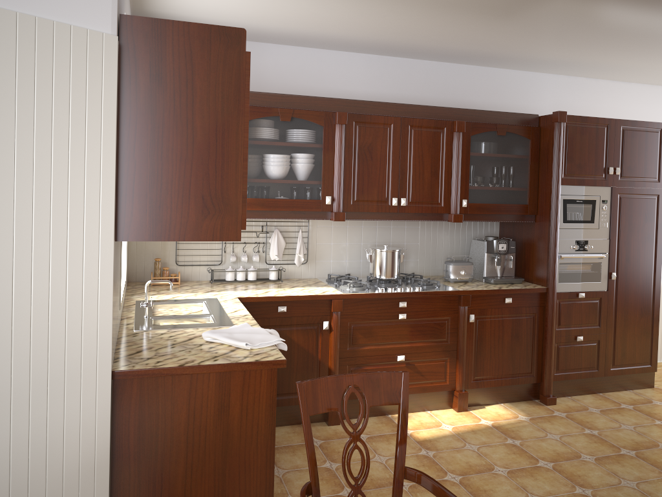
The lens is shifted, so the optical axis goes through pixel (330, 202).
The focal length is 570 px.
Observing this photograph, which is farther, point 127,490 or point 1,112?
point 127,490

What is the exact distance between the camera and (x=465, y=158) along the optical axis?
392 cm

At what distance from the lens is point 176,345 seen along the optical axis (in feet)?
7.50

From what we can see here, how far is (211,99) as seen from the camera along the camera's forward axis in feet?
6.76

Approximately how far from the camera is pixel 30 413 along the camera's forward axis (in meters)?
1.72

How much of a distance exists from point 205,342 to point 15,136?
1105 mm

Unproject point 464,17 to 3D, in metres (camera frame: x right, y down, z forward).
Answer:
(0.75, -1.04, 3.23)

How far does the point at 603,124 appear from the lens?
4.14 metres

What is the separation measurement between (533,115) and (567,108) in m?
0.83

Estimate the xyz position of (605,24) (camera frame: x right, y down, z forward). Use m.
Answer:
(1.58, -1.02, 3.28)

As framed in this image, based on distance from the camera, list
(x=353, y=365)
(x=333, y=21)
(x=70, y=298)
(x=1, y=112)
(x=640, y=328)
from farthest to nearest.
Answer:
(x=640, y=328) → (x=353, y=365) → (x=333, y=21) → (x=70, y=298) → (x=1, y=112)

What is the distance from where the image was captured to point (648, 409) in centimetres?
394

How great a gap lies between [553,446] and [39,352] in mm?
2856

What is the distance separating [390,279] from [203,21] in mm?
2112

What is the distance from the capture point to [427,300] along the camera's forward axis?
374cm

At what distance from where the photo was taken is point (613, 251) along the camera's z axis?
4.20 m

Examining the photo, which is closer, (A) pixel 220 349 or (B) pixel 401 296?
(A) pixel 220 349

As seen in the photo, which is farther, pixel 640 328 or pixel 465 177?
pixel 640 328

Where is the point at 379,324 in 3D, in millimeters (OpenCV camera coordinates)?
(311, 776, 3643)

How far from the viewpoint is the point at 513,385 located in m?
3.99

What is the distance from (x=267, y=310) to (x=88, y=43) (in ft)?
6.58

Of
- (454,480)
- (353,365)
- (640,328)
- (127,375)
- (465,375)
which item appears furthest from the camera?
(640,328)

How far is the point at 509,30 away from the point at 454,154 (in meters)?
0.87
